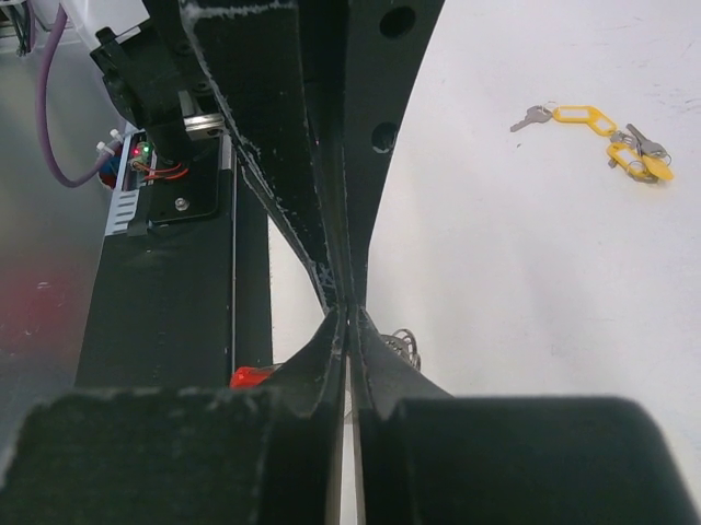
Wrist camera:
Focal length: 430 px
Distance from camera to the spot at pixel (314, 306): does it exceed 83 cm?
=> no
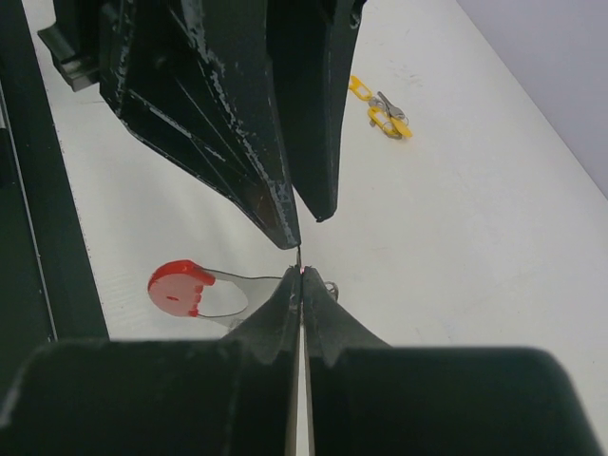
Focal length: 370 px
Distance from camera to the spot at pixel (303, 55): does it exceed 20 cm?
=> no
